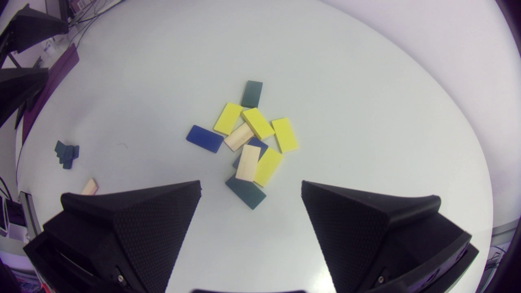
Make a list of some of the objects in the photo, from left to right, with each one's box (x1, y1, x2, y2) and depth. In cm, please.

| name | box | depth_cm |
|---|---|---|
| blue block | [186, 125, 224, 153] | 21.4 |
| yellow block | [214, 103, 243, 135] | 22.2 |
| natural wooden block | [224, 122, 254, 152] | 21.7 |
| blue block | [225, 174, 266, 210] | 19.1 |
| blue block | [232, 136, 268, 168] | 21.4 |
| natural wooden block | [236, 144, 261, 182] | 19.7 |
| dark green block | [241, 81, 263, 108] | 23.7 |
| yellow block | [242, 108, 275, 140] | 21.8 |
| yellow block | [254, 148, 283, 187] | 20.3 |
| yellow block | [271, 118, 298, 153] | 21.6 |

